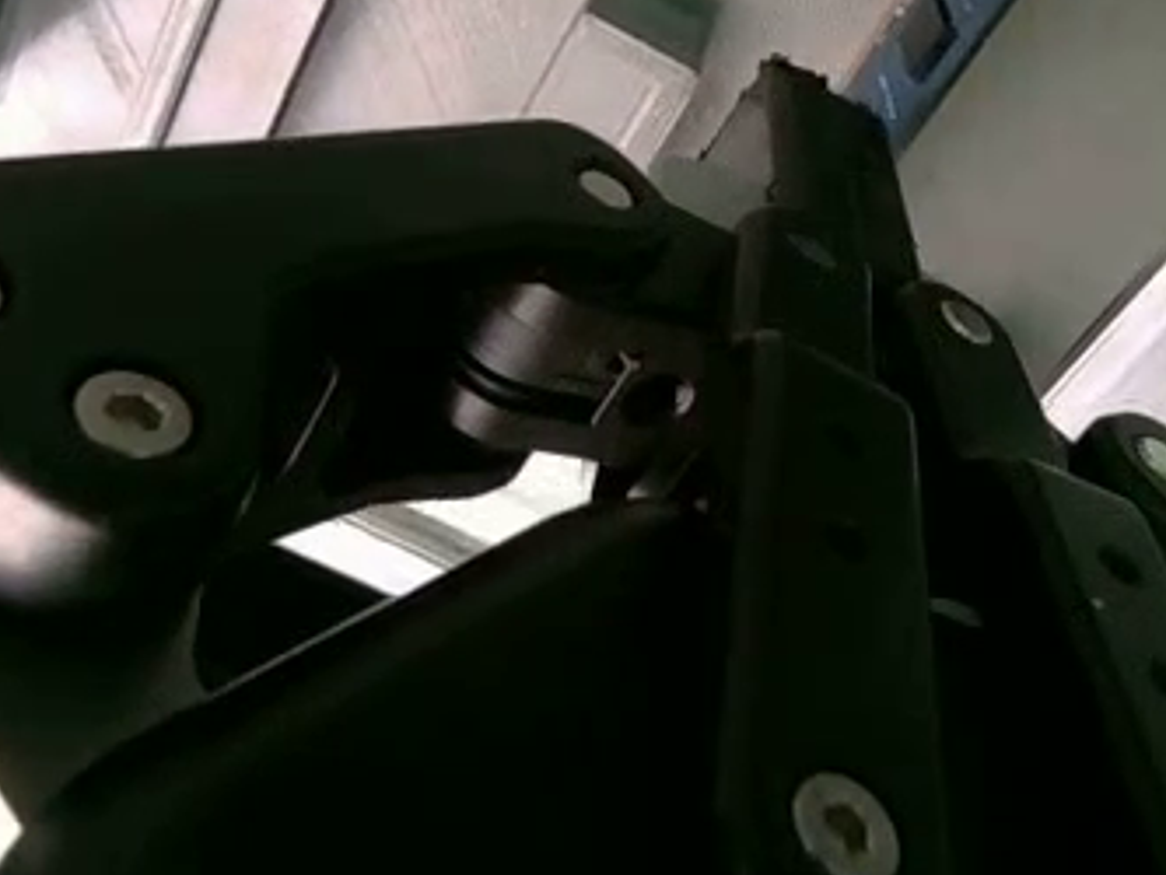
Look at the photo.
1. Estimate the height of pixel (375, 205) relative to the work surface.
approximately 9.2 centimeters
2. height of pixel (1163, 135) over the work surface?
approximately 0.0 centimeters
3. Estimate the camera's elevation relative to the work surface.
approximately 17.9 centimeters
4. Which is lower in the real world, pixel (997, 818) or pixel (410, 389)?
pixel (410, 389)
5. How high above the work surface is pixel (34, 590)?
approximately 12.9 centimeters
